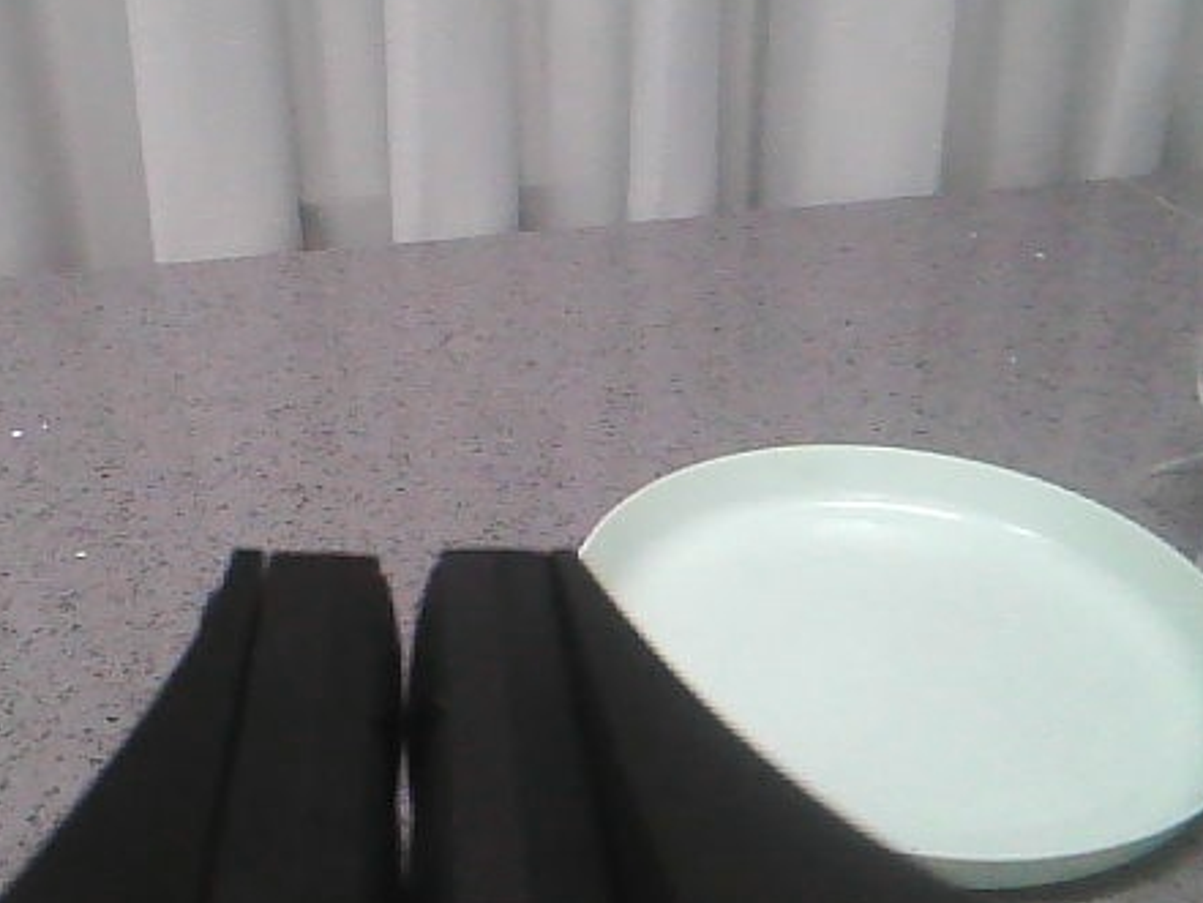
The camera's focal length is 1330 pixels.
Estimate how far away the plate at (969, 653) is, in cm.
39.8
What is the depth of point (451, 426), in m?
0.546
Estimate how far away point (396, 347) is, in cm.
62.0
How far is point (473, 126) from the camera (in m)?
0.724
